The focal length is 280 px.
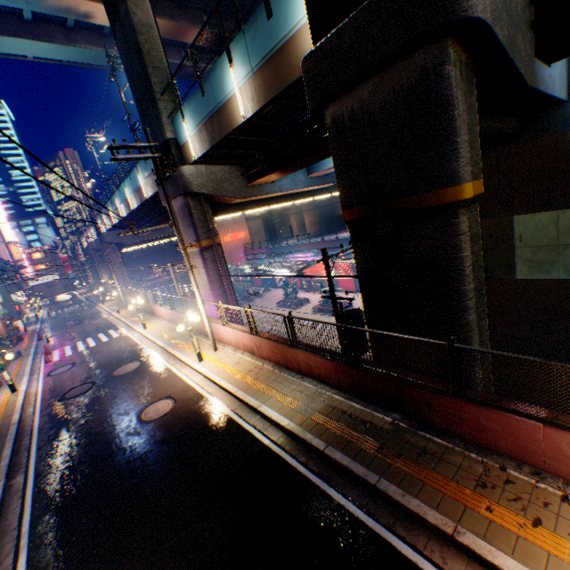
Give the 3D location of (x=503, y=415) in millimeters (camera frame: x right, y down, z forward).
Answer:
(3992, 2382, 5203)

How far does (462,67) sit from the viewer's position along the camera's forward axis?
584 centimetres

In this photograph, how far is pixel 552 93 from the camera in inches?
357

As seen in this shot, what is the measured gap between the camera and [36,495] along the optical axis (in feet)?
25.0

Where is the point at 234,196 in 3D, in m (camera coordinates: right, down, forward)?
(-3.10, -5.47, 17.58)

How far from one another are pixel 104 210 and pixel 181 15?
2330cm

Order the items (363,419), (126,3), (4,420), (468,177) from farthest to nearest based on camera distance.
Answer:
1. (126,3)
2. (4,420)
3. (363,419)
4. (468,177)

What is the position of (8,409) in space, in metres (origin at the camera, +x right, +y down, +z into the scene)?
(-12.45, 5.59, 12.83)

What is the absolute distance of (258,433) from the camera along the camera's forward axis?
7.93 metres

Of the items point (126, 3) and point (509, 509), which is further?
point (126, 3)

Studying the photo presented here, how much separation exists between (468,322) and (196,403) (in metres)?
8.87

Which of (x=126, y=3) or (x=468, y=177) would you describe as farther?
(x=126, y=3)

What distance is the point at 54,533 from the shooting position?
6.39 m

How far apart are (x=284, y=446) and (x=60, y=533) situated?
17.3ft

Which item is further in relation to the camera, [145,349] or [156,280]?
[156,280]

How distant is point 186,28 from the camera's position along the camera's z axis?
82.0 feet

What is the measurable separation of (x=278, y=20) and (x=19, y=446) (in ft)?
54.5

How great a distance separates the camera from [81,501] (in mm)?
7066

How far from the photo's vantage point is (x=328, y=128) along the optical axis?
26.0 feet

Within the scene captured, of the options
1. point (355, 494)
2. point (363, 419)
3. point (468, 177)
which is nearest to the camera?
point (355, 494)

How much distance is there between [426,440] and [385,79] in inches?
315

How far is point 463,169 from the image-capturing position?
604cm

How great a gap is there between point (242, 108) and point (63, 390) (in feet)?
50.6
